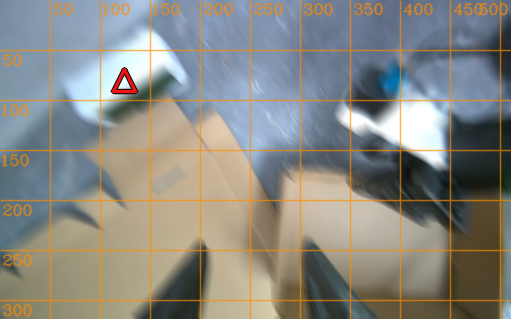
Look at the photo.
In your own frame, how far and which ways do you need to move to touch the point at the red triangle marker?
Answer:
Left: 158 mm, up: 62 mm, forward: 173 mm.
